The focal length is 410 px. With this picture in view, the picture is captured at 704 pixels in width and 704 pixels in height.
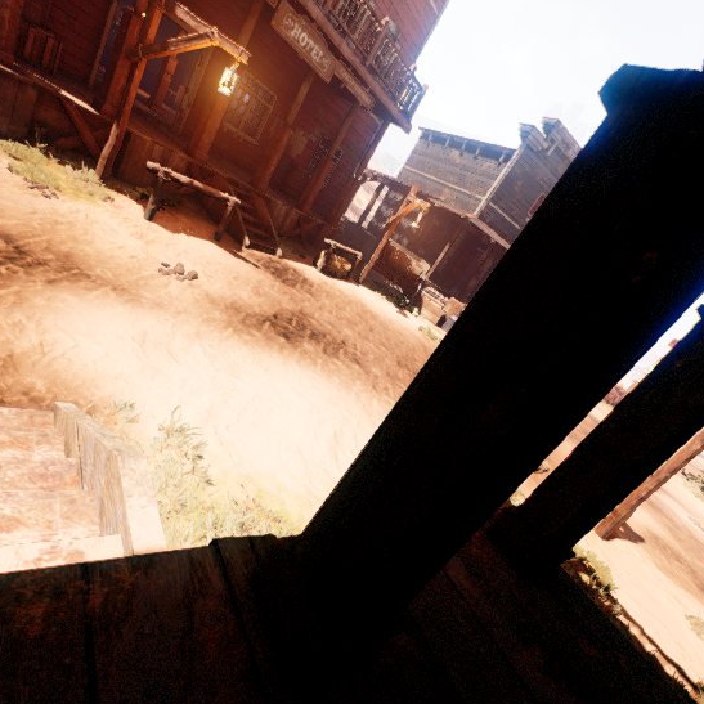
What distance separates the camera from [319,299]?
9.20 m

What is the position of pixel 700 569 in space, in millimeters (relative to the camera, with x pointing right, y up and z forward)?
(6732, -4210, 7724)

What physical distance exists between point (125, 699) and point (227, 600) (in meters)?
0.35

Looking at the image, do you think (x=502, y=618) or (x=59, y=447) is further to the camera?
(x=59, y=447)

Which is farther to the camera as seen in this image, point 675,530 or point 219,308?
point 675,530

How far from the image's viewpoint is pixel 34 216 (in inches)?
198

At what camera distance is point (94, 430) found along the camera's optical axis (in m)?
1.95

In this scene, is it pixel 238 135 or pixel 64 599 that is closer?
pixel 64 599

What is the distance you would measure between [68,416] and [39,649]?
1.62 metres

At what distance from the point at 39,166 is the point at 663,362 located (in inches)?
305

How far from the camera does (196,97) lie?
11395 millimetres

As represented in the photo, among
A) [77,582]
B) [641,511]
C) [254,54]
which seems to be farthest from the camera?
[254,54]

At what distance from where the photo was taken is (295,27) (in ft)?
28.7

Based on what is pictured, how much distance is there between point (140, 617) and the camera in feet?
3.46

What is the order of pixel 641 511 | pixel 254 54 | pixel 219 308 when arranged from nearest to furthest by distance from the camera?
pixel 219 308, pixel 641 511, pixel 254 54

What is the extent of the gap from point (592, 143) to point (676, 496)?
16285 millimetres

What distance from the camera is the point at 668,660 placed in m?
4.24

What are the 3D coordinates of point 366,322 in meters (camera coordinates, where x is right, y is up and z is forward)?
(0.33, 0.67, 9.75)

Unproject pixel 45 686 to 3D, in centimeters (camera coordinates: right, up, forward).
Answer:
(-66, -72, 85)

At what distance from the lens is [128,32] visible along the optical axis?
23.7 ft

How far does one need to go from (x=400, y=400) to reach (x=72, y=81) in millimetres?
11307

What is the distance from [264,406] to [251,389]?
0.24 meters

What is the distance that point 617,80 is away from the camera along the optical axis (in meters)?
0.81
